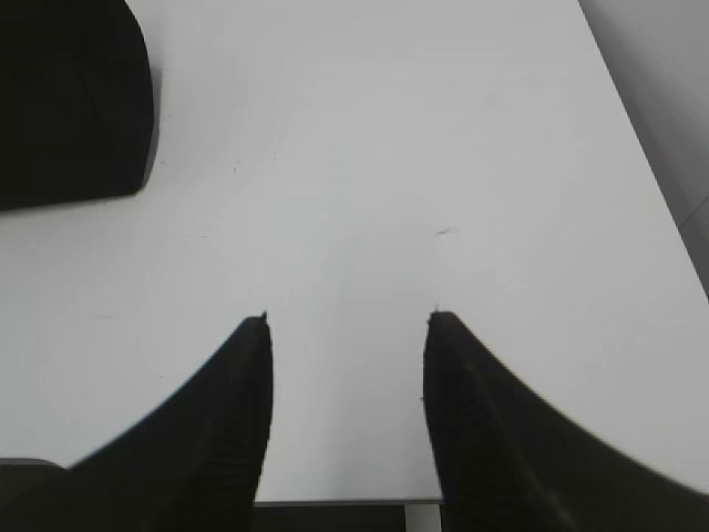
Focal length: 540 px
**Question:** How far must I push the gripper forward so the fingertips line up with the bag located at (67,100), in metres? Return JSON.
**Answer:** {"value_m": 0.254}

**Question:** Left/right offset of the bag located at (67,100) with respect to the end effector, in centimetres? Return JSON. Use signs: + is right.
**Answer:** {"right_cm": -17.2}

